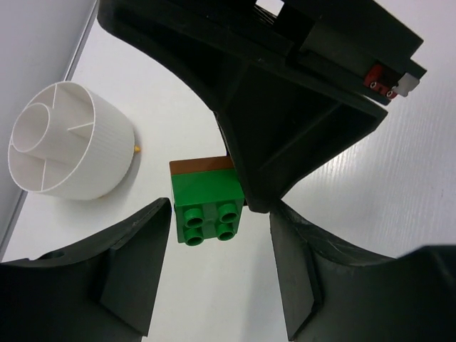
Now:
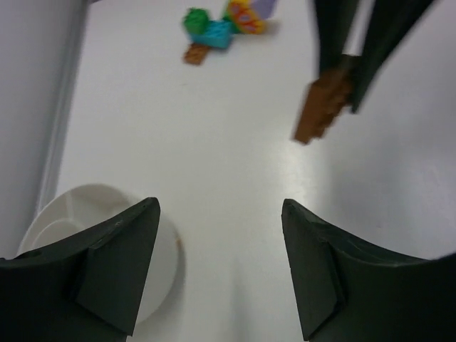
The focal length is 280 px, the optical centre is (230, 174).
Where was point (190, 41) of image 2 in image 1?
out of view
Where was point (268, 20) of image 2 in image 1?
out of view
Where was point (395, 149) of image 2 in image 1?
hidden
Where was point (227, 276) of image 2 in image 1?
[166, 188]
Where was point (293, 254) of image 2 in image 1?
on the gripper
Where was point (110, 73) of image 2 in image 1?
out of view
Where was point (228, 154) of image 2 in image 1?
hidden
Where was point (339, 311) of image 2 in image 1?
on the gripper
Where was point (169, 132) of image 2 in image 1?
hidden
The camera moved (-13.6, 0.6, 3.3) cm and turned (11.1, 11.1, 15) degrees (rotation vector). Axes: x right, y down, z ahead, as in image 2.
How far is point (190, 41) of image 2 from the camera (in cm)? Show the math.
Match in image 1: out of view, so can't triangulate
Estimated depth ≈ 45.5 cm
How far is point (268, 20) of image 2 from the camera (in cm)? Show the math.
Match in image 1: out of view, so can't triangulate
Estimated depth ≈ 42.8 cm
